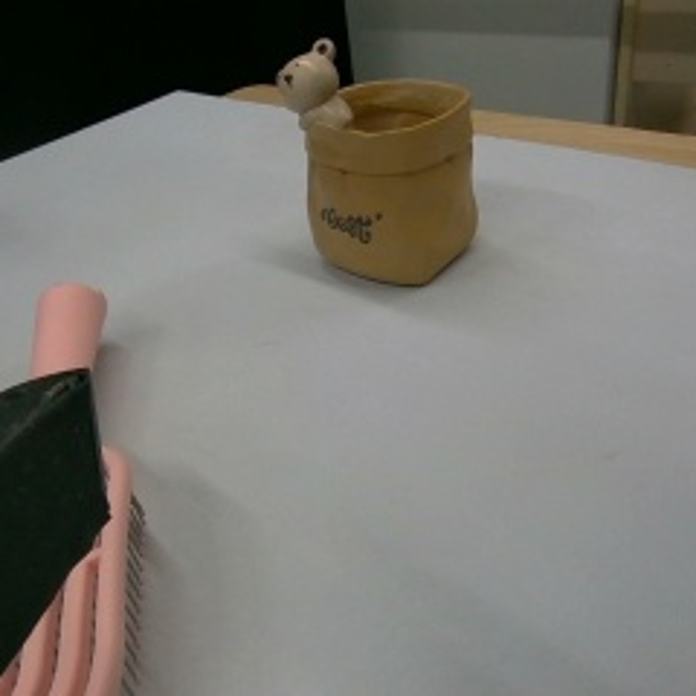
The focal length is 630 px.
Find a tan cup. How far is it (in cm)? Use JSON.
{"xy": [390, 166], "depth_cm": 26.6}
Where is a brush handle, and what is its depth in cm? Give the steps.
Pixel: (71, 303)
Edges: (35, 327), (101, 334)
Size in the image = √((101 - 35)² + (334 - 327)²) = 66 px
Real size ≈ 2.8 cm
Depth = focal length · real size / size in the image = 630 · 2.8 / 66 = 26.7 cm
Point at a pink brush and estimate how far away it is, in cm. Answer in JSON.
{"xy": [73, 659], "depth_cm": 16.1}
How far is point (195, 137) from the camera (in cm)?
54.7
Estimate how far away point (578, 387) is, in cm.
23.3
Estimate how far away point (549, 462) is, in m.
0.21
